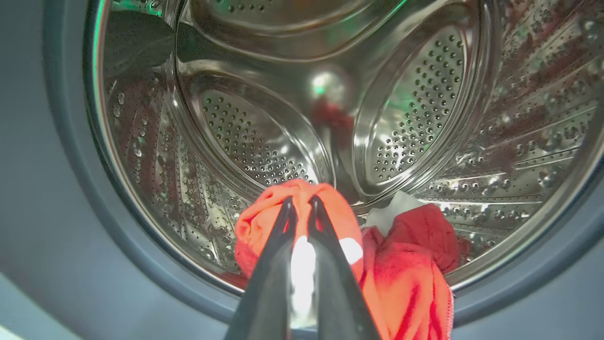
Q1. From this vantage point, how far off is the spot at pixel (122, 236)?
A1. about 14.3cm

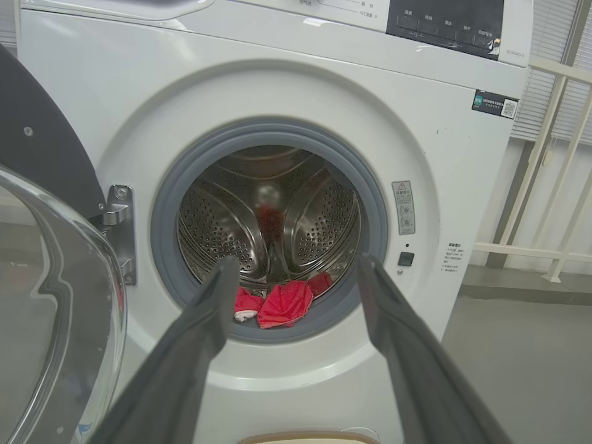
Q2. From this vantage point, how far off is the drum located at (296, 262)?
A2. about 75.2cm

